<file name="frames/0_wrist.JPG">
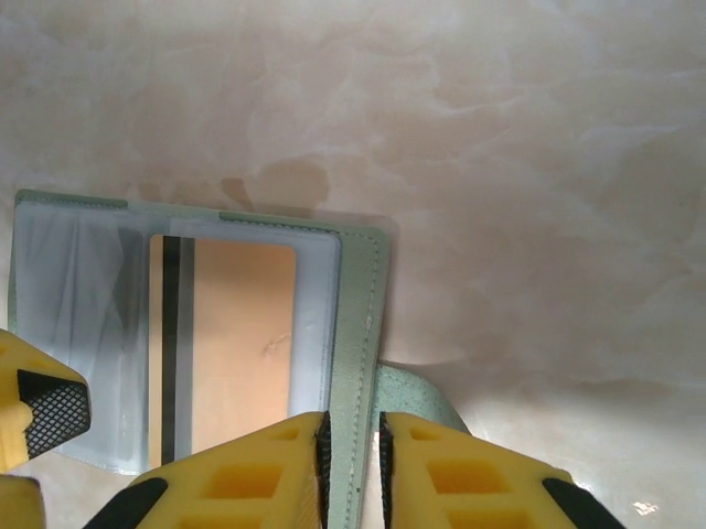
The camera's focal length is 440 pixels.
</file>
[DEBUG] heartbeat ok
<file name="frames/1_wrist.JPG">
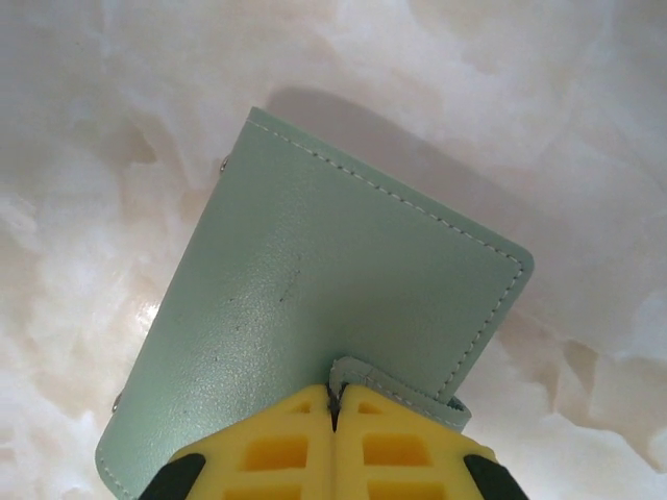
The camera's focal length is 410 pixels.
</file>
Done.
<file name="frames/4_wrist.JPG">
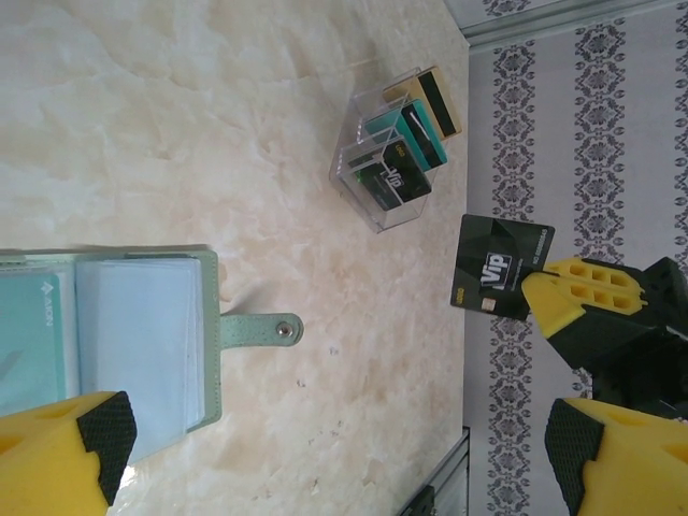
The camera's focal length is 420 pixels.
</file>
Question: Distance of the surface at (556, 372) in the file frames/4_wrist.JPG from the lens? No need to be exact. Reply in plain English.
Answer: Relative to the camera, the surface at (556, 372) in the file frames/4_wrist.JPG sits at a depth of 70 cm.

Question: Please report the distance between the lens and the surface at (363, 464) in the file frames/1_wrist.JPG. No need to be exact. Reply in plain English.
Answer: The depth at the surface at (363, 464) in the file frames/1_wrist.JPG is 6 cm.

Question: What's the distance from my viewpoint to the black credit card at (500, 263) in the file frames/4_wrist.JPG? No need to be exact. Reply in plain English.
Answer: The z-distance from the camera to the black credit card at (500, 263) in the file frames/4_wrist.JPG is 27 cm.

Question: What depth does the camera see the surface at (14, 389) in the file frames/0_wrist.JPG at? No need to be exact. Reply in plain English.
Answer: The surface at (14, 389) in the file frames/0_wrist.JPG sits 11 cm from the camera.

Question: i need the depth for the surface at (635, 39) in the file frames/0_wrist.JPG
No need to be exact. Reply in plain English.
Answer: The image puts the surface at (635, 39) in the file frames/0_wrist.JPG at a depth of 10 cm.

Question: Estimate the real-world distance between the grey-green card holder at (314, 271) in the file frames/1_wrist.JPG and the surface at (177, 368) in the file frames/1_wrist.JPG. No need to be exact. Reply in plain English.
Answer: The straight-line distance between the grey-green card holder at (314, 271) in the file frames/1_wrist.JPG and the surface at (177, 368) in the file frames/1_wrist.JPG is 4 cm.

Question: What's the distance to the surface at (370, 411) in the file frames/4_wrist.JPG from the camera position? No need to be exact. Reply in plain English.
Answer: The z-distance from the camera to the surface at (370, 411) in the file frames/4_wrist.JPG is 44 cm.

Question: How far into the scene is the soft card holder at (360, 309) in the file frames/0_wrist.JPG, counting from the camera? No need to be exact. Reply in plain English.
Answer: The distance from the camera to the soft card holder at (360, 309) in the file frames/0_wrist.JPG is 13 cm.

